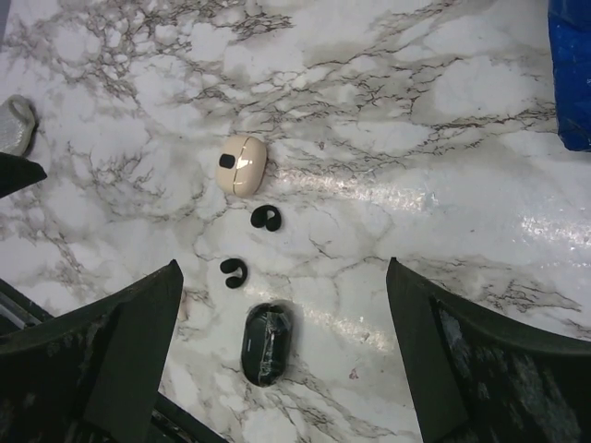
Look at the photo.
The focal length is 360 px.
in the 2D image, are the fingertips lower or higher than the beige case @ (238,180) lower
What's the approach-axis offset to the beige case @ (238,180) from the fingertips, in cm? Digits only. 14.8
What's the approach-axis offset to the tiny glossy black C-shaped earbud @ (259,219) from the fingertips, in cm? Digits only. 12.4
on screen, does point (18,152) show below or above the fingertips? above
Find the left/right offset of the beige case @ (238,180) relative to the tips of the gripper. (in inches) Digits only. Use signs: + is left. 1.7
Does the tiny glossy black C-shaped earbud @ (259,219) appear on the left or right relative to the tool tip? left
